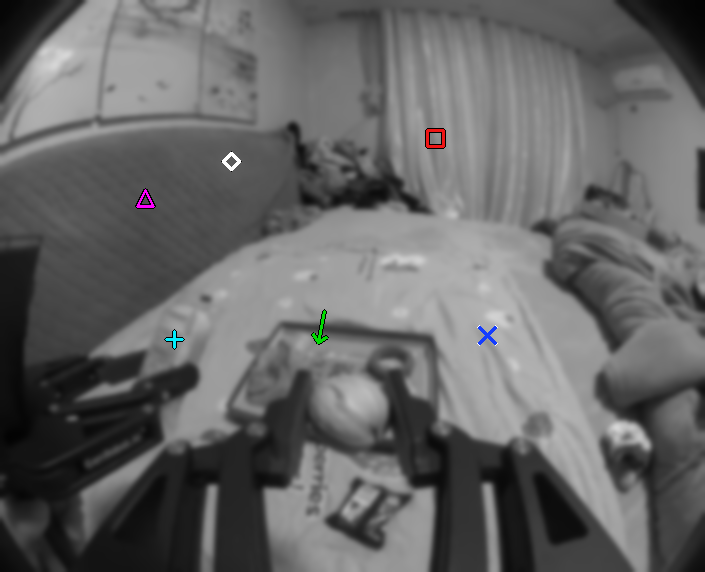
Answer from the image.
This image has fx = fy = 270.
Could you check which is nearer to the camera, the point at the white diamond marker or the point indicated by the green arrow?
The point indicated by the green arrow, it seems.
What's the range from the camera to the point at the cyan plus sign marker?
15.6 cm or so.
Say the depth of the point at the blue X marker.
I'd estimate 50.6 cm.
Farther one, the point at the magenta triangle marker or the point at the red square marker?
The farther one is the point at the red square marker.
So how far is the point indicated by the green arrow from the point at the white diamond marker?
Best guess: 103.0 cm.
